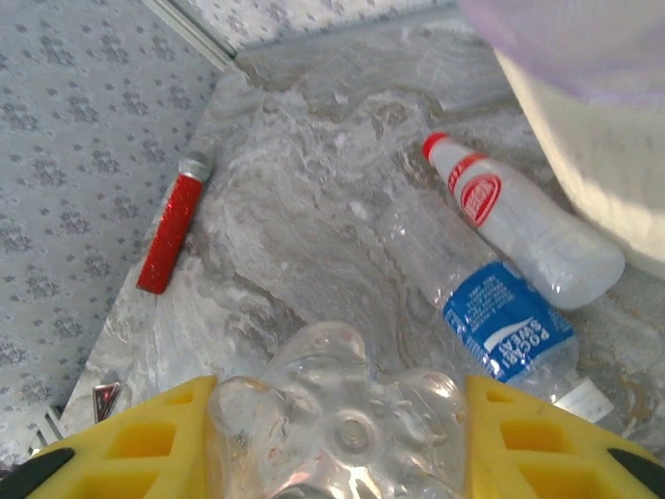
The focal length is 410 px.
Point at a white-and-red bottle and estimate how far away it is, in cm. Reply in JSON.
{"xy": [564, 257], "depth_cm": 26.0}
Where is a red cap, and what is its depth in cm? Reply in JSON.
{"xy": [437, 135], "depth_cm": 39.1}
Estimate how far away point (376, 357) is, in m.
0.378
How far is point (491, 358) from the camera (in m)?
0.270
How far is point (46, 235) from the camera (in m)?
0.651
